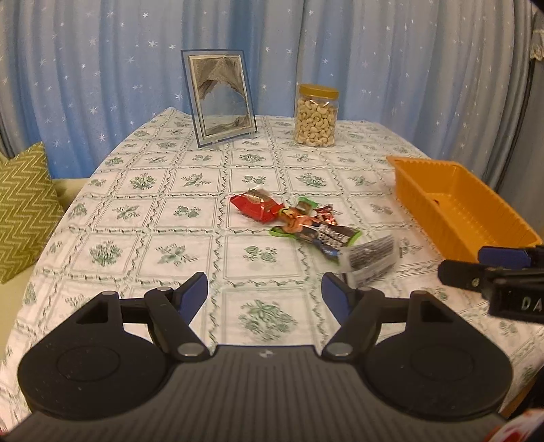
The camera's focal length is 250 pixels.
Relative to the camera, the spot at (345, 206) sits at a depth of 0.385 m.
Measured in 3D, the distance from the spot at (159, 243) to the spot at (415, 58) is 1.080 m.
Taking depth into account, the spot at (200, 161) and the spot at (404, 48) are 0.897 m apart.
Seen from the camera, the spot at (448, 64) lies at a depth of 0.673 m.
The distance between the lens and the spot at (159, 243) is 0.298 m.
